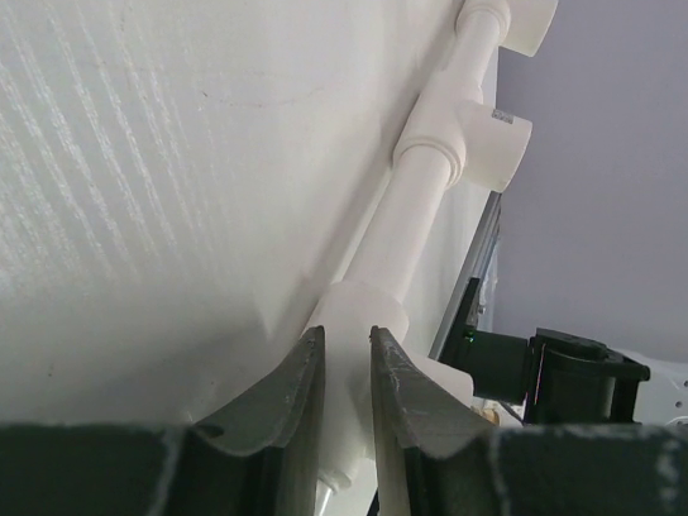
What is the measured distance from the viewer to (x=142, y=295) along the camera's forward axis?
0.101 metres

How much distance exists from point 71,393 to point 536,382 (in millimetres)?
397

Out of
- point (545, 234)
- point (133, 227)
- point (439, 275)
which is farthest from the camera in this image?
point (545, 234)

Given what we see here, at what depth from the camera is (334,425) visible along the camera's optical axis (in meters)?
0.142

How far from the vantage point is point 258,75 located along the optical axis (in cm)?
13.0

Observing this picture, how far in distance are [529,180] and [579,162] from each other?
66mm

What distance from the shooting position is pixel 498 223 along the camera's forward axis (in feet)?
2.325

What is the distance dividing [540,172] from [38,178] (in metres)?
0.669

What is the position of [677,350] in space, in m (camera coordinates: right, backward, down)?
(0.504, -0.725, 0.140)

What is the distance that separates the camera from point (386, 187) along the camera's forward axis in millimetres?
213

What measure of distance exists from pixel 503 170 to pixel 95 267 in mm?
192

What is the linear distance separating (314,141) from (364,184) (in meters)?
0.050

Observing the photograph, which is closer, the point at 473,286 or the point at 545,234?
the point at 473,286

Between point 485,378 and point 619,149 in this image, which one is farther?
point 619,149

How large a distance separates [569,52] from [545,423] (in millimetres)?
424

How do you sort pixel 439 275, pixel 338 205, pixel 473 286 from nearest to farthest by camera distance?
pixel 338 205
pixel 439 275
pixel 473 286

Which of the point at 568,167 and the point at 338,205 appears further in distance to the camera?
the point at 568,167

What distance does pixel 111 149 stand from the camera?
0.090 m

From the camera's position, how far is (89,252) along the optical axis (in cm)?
8.8

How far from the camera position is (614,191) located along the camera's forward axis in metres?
0.637

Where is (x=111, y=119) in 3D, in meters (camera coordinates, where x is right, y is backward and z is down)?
(-0.041, -0.089, -0.025)

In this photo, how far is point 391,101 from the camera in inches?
8.92

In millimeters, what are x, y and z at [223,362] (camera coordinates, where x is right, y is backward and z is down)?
(-32, -129, 27)
